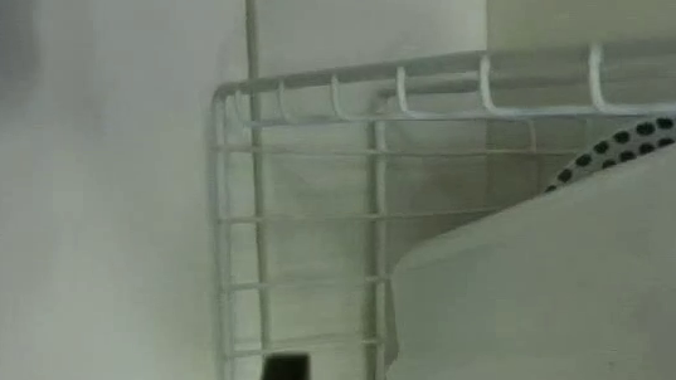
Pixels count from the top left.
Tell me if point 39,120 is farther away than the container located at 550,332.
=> Yes.
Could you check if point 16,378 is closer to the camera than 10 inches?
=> No.
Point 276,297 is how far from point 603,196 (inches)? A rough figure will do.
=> 9 inches.
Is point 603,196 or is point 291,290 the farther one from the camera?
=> Point 291,290.
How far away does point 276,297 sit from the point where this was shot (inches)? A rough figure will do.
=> 19 inches.
